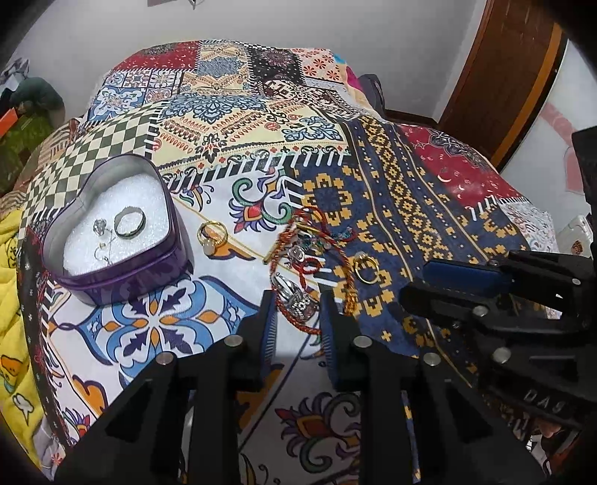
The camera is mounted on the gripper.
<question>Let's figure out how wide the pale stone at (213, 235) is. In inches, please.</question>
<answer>around 0.8 inches</answer>
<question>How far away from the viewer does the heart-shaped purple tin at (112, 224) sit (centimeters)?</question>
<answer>around 10.4 centimeters</answer>
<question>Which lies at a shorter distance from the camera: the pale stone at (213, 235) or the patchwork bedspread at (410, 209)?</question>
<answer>the pale stone</answer>
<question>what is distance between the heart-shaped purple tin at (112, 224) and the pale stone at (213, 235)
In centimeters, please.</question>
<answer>around 6.8 centimeters</answer>
